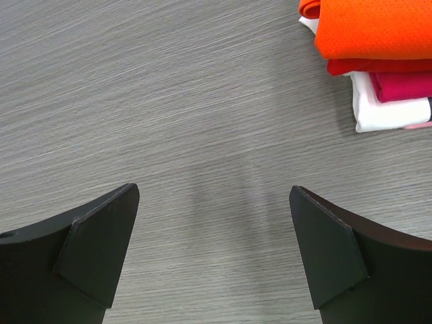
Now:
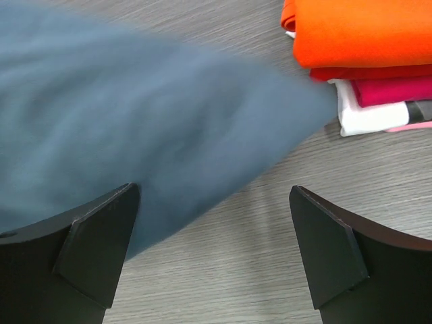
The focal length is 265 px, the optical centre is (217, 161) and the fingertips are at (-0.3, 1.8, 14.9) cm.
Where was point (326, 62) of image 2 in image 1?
[351, 52]
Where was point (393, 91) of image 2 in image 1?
[418, 86]
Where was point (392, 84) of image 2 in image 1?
[416, 78]
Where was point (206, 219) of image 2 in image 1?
[210, 215]
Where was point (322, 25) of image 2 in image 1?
[350, 11]
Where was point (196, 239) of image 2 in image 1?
[200, 235]
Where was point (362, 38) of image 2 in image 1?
[395, 27]
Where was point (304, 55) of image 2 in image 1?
[327, 44]
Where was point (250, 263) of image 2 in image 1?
[256, 261]
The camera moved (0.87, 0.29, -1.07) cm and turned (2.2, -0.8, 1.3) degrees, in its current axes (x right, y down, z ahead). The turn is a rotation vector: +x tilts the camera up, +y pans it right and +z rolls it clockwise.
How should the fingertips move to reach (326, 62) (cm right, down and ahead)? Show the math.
Same point in image 1: (351, 52)
Lens distortion: small
Without the rotation = (351, 52) rotated by (-2.2, 0.8, -1.3) degrees = (351, 60)
Disparity in x = 351 − 326 = 25 px
Pixels from centre = 351 − 217 = 134 px
Depth = (focal length × move right − pixels from centre × move ahead) ÷ disparity = (265 × 0.87 − 134 × (-1.07)) ÷ 25 = (230.55 − (-143.38)) ÷ 25 = 373.93 ÷ 25 = 15.0 cm
Right of the camera = (x − centre x) × depth ÷ focal length = (326 − 217) × 15.0 ÷ 265 = 6.2 cm
Down from the camera = (y − centre y) × depth ÷ focal length = (62 − 161) × 15.0 ÷ 265 = -5.6 cm
Offset = (right, down, depth) − fingertips = (6.2, -5.6, 15.0) − (-0.3, 1.8, 14.9) = (6.5, -7.4, 0.1) cm
Would the fingertips close on that exact spot? no
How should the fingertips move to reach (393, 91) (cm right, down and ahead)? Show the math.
Same point in image 1: (418, 86)
Lens distortion: small
Without the rotation = (418, 86) rotated by (-2.2, 0.8, -1.3) degrees = (420, 92)
Disparity in x = 420 − 393 = 27 px
Pixels from centre = 420 − 217 = 203 px
Depth = (focal length × move right − pixels from centre × move ahead) ÷ disparity = (265 × 0.87 − 203 × (-1.07)) ÷ 27 = (230.55 − (-217.21)) ÷ 27 = 447.76 ÷ 27 = 16.6 cm
Right of the camera ≈ 11.2 cm
Down from the camera ≈ -4.5 cm
Offset = (right, down, depth) − fingertips = (11.2, -4.5, 16.6) − (-0.3, 1.8, 14.9) = (11.5, -6.3, 1.7) cm
Would the fingertips close on that exact spot? no
